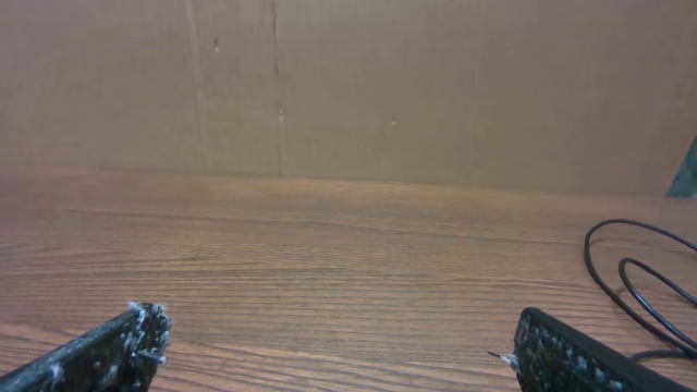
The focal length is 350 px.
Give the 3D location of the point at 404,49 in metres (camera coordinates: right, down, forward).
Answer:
(0.092, -0.224, 0.545)

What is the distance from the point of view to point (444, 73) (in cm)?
55.4

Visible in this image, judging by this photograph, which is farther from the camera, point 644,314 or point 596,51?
point 596,51

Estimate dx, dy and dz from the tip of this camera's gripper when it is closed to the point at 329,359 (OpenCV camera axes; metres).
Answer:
(-0.013, 0.106, 0.204)

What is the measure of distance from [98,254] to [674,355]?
604 mm

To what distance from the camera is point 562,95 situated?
54.9 centimetres

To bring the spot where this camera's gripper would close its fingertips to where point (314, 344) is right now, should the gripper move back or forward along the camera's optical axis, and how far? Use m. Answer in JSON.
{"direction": "forward", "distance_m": 0.217}

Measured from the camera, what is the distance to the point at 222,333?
0.321 m

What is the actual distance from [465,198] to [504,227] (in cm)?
9.5

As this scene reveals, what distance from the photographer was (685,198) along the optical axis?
23.21 inches

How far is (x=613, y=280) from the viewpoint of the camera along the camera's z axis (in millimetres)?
395

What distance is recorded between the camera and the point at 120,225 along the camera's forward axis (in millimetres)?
488

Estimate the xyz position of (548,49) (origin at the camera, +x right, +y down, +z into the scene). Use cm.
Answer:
(30.4, -21.6, 52.4)

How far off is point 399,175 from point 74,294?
0.482 meters

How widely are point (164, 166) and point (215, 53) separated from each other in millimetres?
238

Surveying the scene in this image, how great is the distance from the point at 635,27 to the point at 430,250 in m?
0.441

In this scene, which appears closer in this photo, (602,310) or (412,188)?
(602,310)

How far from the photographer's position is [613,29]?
0.505 meters

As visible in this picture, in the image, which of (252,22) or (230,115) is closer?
(252,22)

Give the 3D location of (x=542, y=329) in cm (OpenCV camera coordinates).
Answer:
(4.6, 3.2, 8.2)

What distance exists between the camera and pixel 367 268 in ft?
1.350

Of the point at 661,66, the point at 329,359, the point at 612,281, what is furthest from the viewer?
the point at 661,66

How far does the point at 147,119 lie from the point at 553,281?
26.74 inches

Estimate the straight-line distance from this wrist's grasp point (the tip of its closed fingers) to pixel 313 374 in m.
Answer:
0.222

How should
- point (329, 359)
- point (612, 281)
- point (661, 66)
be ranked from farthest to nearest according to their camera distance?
point (661, 66), point (612, 281), point (329, 359)

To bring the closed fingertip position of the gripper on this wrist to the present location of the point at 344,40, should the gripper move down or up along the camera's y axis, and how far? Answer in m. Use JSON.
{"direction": "up", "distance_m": 0.274}

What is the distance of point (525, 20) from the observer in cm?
51.2
